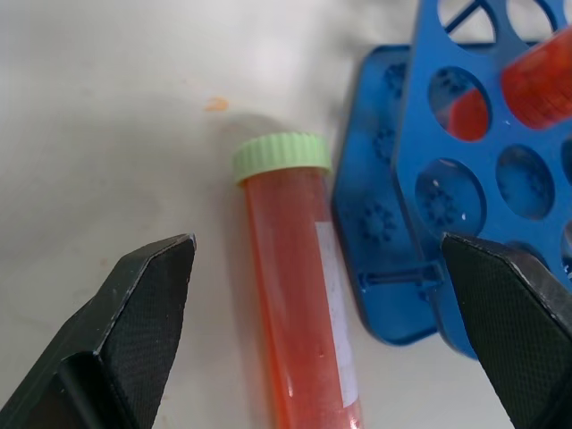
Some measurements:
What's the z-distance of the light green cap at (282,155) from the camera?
11.8 cm
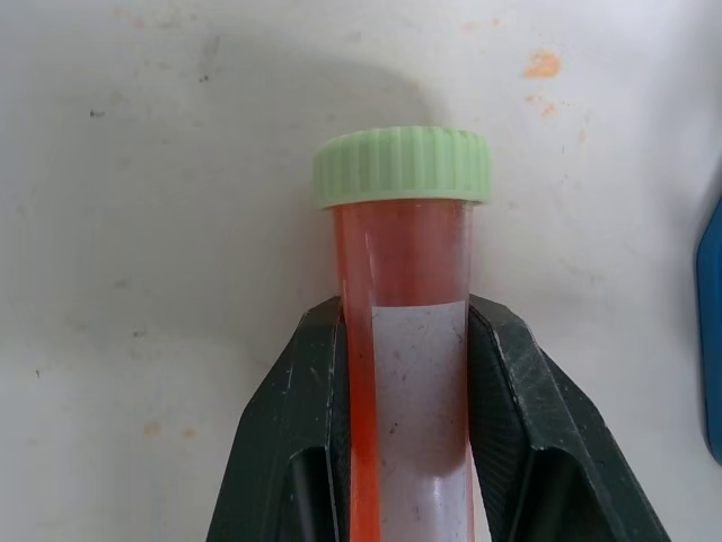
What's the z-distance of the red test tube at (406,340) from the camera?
7.9 cm
